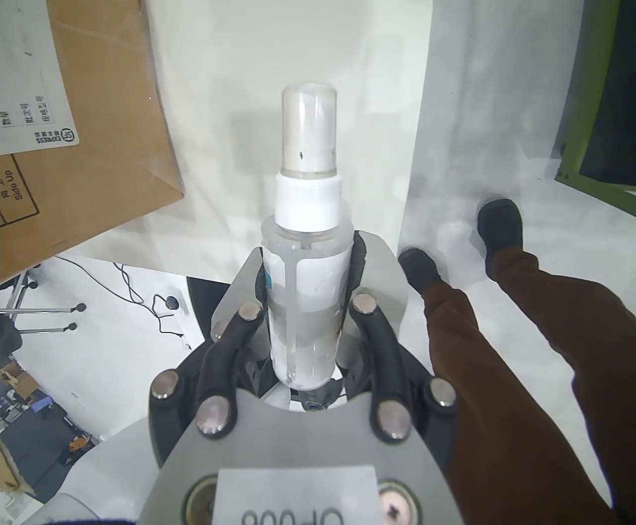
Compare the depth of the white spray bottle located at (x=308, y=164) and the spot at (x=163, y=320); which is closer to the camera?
white spray bottle located at (x=308, y=164)

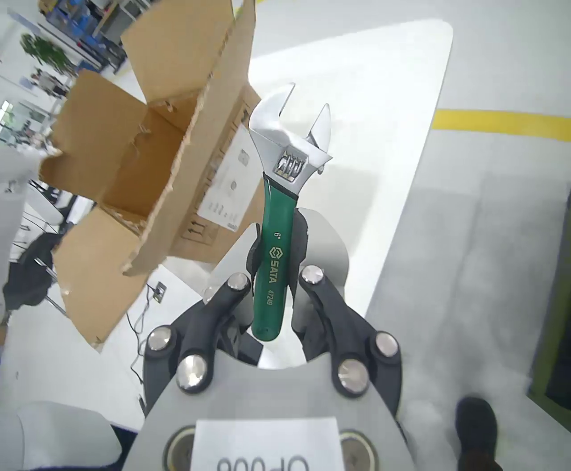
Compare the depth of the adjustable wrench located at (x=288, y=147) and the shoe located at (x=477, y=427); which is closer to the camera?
adjustable wrench

